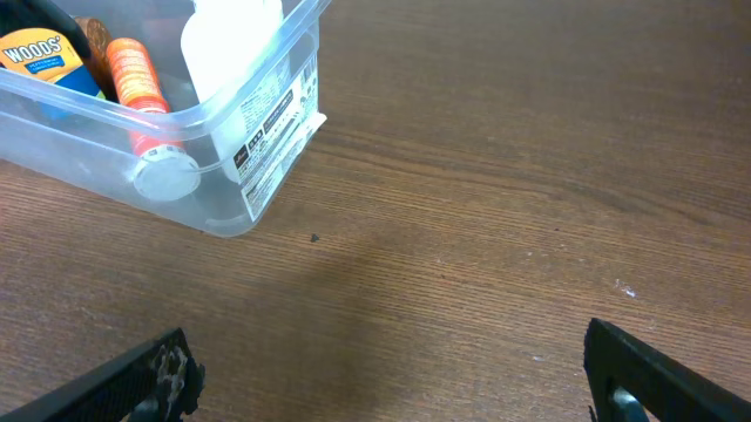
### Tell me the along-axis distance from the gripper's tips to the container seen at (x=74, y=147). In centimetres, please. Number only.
10.5

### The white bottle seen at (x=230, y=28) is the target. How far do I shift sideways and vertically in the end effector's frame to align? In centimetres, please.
6.2 left, then 7.5 up

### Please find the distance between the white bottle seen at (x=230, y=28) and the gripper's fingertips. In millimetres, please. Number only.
147

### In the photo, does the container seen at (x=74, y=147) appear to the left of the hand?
Yes

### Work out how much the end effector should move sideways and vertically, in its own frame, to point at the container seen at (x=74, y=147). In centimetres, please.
14.4 left, then 2.3 up

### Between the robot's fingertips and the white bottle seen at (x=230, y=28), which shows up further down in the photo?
The robot's fingertips

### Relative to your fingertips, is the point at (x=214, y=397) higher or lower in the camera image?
Lower

